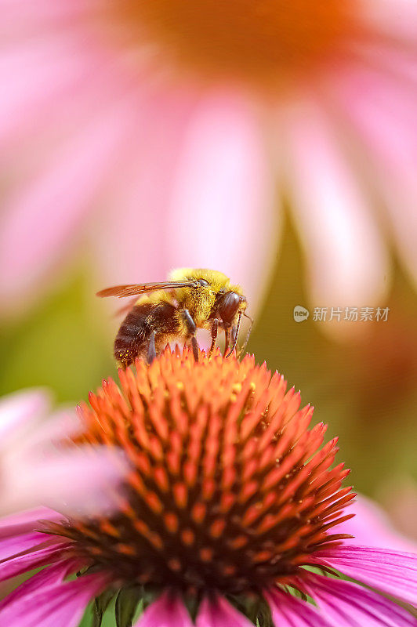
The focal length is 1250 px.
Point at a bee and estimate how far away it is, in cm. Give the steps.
Pixel: (179, 313)
Endpoints: (121, 326), (244, 298)
Apparent span = √((244 - 121)² + (326 - 298)²) = 126 px
Actual span ≈ 1.3 cm
Distance = focal length · actual span / apparent span = 1250 · 1.3 / 126 = 12.9 cm
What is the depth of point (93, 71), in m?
0.113
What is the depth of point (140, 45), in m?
0.120
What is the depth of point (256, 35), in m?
0.118
